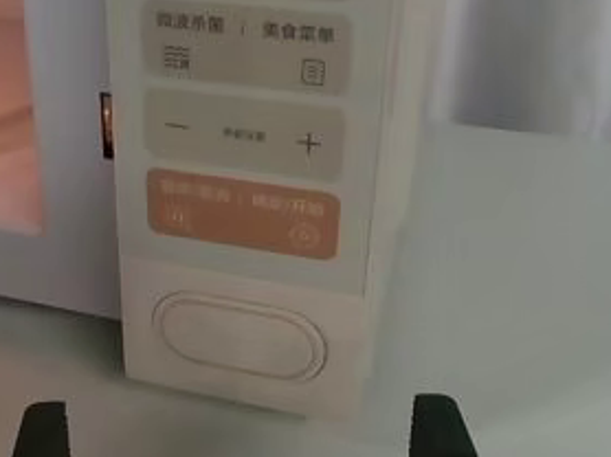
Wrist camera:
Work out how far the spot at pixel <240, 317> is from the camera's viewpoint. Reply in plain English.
Depth: 27.7 centimeters.

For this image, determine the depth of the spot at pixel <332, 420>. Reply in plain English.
31.5 centimeters.

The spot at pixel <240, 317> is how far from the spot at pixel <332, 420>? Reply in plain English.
Around 6.2 centimeters.

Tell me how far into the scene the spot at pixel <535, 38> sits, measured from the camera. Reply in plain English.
The spot at pixel <535, 38> sits about 57.7 centimeters away.

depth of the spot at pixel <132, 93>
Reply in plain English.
Somewhere near 24.3 centimeters.

